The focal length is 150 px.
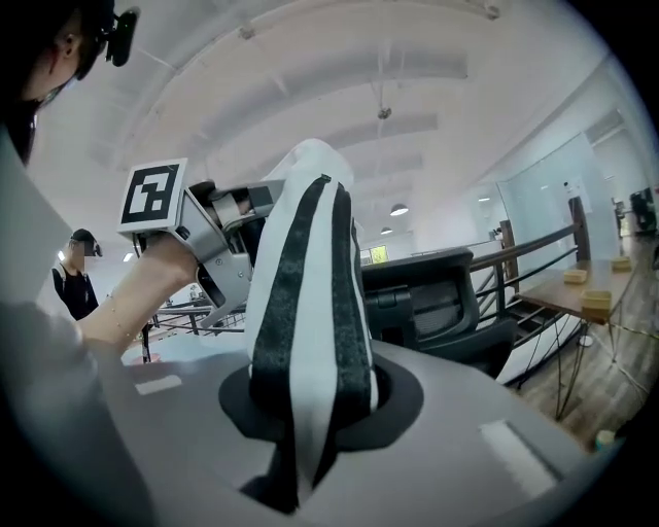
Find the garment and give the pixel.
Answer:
[309, 269]

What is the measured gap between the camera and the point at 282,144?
263.2 centimetres

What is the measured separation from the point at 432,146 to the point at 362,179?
84.02 inches

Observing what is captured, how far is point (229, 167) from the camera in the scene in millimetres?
2750

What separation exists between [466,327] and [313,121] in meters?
3.31

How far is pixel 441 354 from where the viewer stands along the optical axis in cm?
19.2

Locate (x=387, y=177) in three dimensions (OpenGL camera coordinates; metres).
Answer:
(1.850, 2.553, -4.360)

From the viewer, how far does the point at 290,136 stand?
2.47 meters

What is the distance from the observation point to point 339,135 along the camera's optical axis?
2.66 m

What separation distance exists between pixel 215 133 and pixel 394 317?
335.5 cm

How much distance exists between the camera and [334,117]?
2.21m

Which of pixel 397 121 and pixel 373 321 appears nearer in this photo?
pixel 373 321

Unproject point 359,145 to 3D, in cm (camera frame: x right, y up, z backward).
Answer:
(71.3, 255.9, -301.6)

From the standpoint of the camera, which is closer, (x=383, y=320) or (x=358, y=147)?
(x=383, y=320)

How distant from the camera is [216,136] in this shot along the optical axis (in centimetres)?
189.6

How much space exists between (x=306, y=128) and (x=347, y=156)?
1.33 metres

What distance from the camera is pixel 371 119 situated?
2.32 m

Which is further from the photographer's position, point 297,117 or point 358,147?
point 358,147
